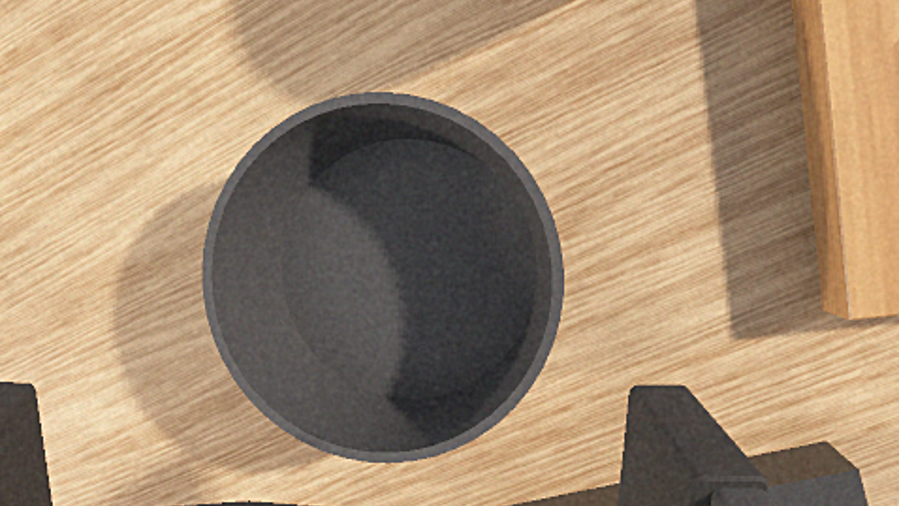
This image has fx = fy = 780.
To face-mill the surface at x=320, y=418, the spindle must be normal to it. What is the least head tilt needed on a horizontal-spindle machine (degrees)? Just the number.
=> 5
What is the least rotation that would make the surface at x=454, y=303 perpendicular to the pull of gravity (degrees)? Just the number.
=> 0
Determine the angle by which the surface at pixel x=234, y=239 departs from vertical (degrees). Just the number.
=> 5
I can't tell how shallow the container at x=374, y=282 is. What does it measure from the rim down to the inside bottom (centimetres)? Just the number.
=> 3.9
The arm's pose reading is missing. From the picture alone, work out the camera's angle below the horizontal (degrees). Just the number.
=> 81
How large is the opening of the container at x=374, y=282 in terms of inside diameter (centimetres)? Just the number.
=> 9.1
